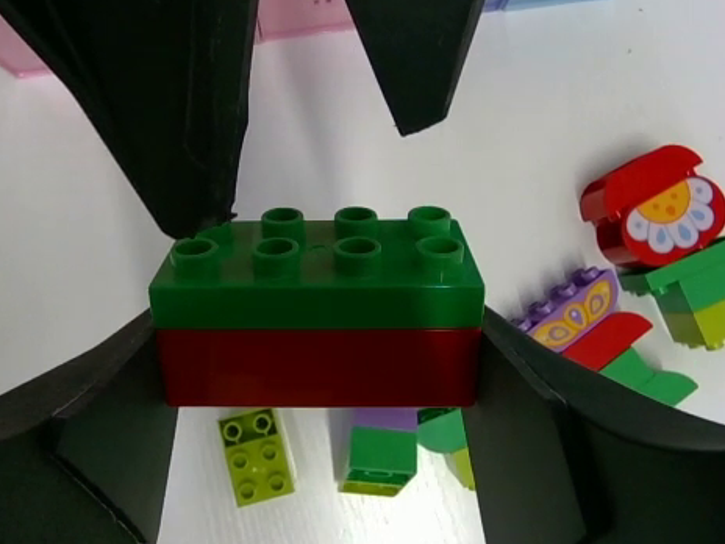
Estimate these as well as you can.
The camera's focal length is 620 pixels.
Operator: Suppose a radar at the camera lens pinged once. Would the echo off the green brick at (355, 271) arrive after the echo off the purple brick at (400, 419)?
A) yes B) no
Robot: B
Operator: In the OpenGL convention, where the camera looks down the negative z axis, which object has a z value nearer to zero, the green brick at (355, 271) or the purple brick at (400, 419)?
A) the green brick B) the purple brick
Robot: A
